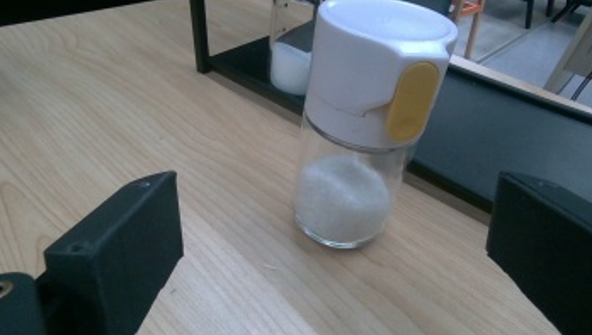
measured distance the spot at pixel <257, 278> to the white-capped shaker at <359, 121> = 10.4 centimetres
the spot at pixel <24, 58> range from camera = 36.0 centimetres
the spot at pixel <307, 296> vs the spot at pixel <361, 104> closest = the spot at pixel <361, 104>
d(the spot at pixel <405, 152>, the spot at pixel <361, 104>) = 3.9 centimetres
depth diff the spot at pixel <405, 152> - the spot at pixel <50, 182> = -7.0 centimetres
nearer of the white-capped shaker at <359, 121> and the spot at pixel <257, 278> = the white-capped shaker at <359, 121>
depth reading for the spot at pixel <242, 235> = 22.3 centimetres
